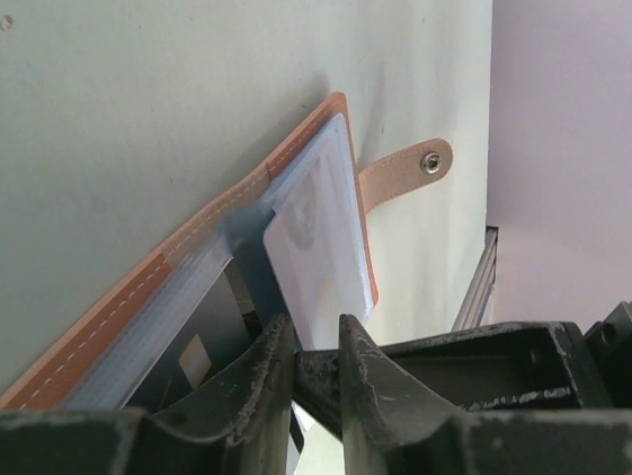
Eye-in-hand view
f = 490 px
Input: What is the depth gap between the gripper fingertips and the card holder @ (417, 165), along the approach direction only? (Unit: inches)
Output: 3.7 inches
Input: In the left-right direction, how far is the card holder @ (417, 165) from the fingers? (Unit: inches)
Output: right by 1.8 inches
